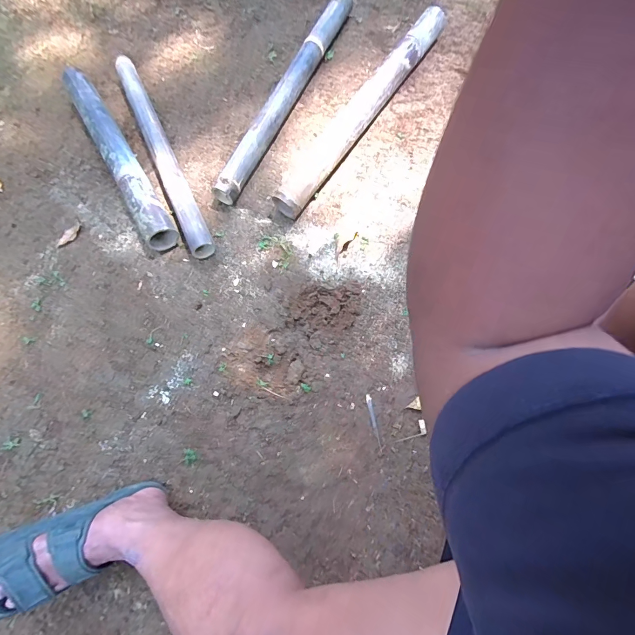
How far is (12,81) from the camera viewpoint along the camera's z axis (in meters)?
1.02

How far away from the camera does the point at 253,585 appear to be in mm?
396

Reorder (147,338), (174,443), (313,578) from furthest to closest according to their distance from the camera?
(147,338) → (174,443) → (313,578)

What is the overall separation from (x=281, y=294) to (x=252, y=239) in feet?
0.53

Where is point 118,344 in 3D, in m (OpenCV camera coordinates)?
(-0.434, 0.059, 0.776)

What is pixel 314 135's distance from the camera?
92.5cm

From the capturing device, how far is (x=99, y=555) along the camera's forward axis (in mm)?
533

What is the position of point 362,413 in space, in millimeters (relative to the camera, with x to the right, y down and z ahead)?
(89, 187, 696)

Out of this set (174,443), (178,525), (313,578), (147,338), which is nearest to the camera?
(178,525)

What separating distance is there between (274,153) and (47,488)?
0.89 m

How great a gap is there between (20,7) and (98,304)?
1084 millimetres

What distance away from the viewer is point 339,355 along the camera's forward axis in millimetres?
743

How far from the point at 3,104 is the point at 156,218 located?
687mm

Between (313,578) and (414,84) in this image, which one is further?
(414,84)

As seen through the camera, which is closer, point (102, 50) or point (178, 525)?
point (178, 525)

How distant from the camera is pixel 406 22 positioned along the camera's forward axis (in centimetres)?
102.9

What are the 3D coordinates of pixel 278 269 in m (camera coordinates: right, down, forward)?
(-0.090, -0.110, 0.812)

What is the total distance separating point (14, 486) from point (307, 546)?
0.58 meters

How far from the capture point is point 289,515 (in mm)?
653

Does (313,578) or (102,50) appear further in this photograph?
(102,50)

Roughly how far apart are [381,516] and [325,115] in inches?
37.42

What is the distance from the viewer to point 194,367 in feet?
2.43

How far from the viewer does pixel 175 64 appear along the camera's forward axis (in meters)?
1.03
